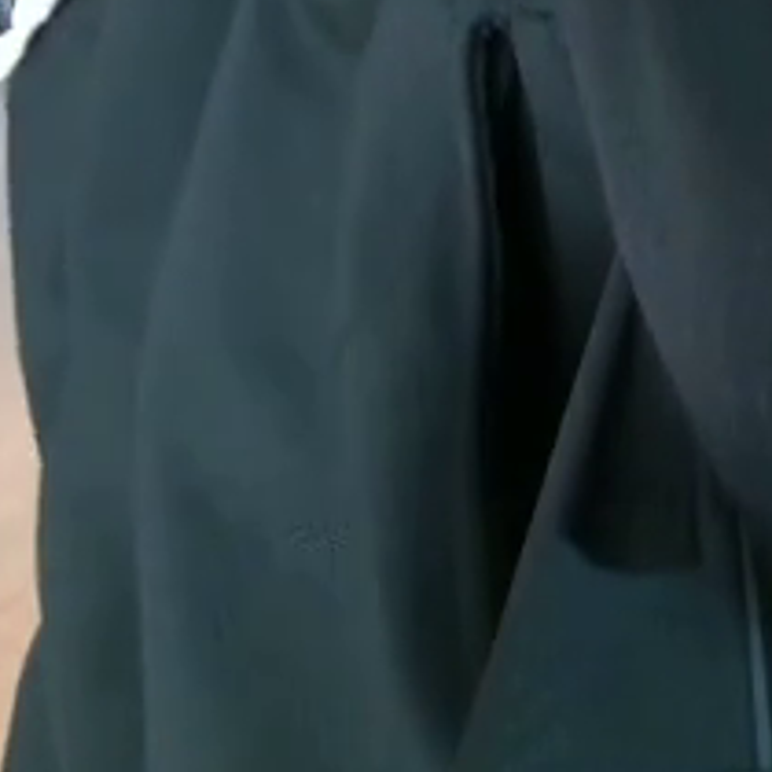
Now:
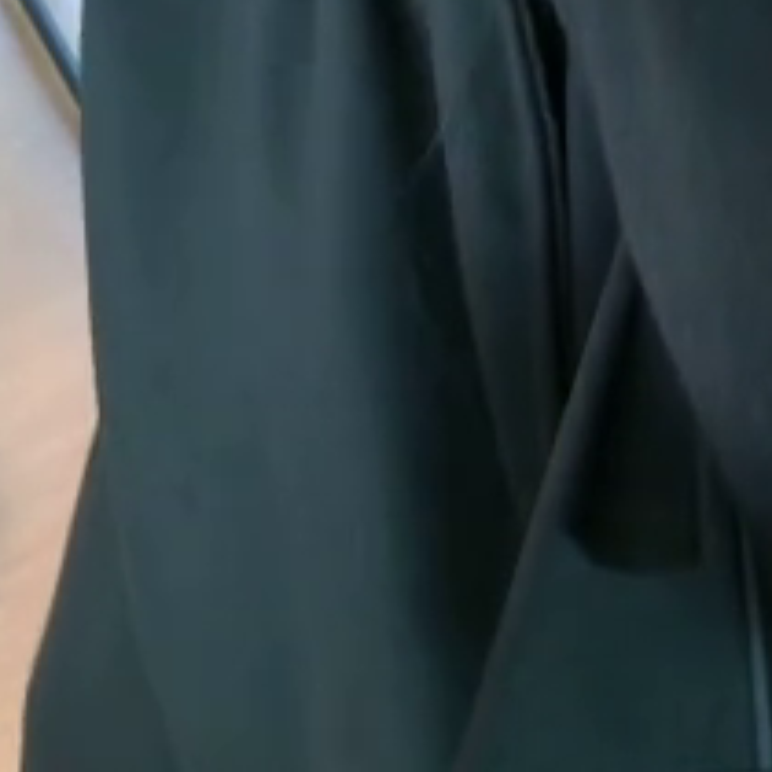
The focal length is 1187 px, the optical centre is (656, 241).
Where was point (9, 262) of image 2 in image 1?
out of view
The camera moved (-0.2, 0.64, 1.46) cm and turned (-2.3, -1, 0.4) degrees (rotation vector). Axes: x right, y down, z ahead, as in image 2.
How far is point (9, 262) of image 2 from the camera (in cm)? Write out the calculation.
In image 1: out of view, so can't triangulate
Estimated depth ~ 106.5 cm
